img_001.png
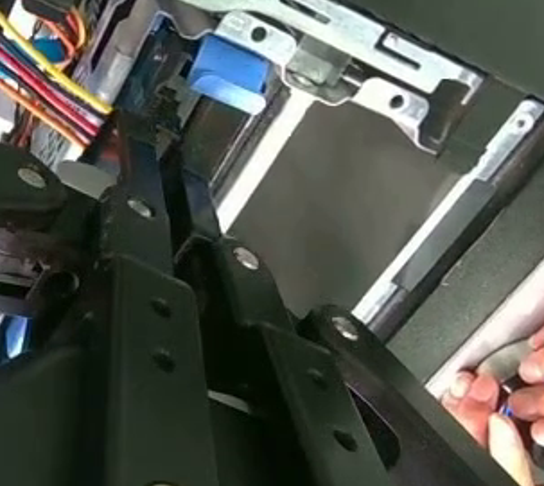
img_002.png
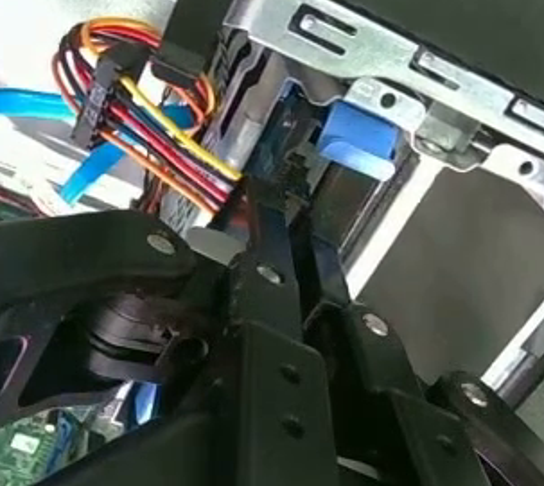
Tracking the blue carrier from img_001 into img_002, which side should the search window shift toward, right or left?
Right.
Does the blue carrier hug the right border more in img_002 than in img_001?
Yes.
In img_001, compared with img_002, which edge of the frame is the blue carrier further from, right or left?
Right.
